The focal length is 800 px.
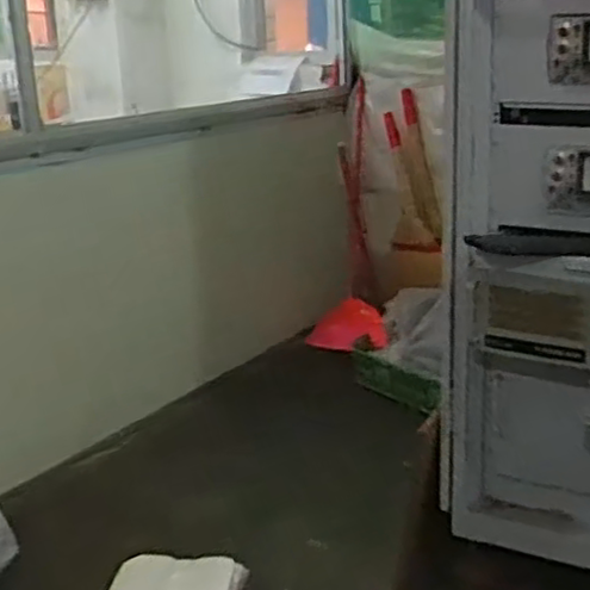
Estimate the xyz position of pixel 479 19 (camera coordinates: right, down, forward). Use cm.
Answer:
(36.8, -54.8, 152.3)

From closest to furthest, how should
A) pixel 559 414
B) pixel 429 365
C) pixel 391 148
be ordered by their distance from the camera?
pixel 559 414
pixel 429 365
pixel 391 148

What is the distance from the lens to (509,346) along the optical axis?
1.655 m

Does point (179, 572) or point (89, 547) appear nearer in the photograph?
point (179, 572)

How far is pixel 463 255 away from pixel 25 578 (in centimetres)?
139.9

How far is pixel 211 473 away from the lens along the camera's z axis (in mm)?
2228

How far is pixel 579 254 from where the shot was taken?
1512mm

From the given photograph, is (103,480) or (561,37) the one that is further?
(103,480)

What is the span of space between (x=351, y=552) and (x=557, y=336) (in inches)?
31.82

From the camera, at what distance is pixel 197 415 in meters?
2.323

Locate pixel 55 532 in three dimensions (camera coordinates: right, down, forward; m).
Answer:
(-0.612, 0.603, 2.208)

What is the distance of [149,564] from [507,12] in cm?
143.4

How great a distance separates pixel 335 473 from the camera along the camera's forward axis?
2126 millimetres

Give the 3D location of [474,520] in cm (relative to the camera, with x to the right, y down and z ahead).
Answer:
(41.3, 50.9, 186.8)

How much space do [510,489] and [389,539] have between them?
0.364m

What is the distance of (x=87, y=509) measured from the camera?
2229mm

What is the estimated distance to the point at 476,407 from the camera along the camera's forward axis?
176.4cm

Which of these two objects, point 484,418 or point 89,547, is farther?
point 89,547

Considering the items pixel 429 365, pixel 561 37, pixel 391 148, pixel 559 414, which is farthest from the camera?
pixel 391 148

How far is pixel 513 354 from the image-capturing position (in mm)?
1657

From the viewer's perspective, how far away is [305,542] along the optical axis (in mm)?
2113

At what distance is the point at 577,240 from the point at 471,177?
247 mm

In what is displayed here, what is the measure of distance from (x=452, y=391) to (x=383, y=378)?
1010 millimetres
